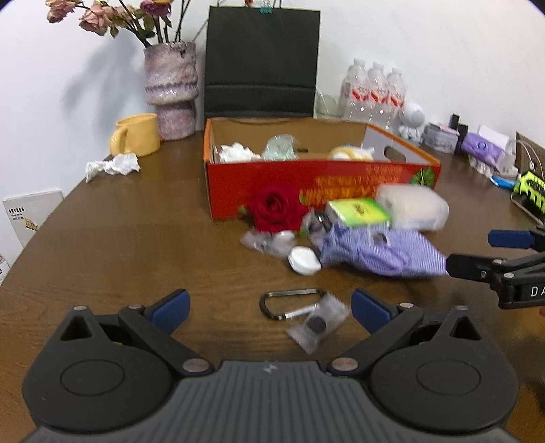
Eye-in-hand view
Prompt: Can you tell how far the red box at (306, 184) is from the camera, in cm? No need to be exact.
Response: 28 cm

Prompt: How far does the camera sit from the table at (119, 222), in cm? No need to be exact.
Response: 28 cm

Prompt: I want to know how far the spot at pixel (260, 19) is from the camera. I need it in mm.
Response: 423 mm

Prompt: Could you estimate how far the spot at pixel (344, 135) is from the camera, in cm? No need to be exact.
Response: 49 cm

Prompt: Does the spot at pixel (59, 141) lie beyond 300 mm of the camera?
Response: Yes

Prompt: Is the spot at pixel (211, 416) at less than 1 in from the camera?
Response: No

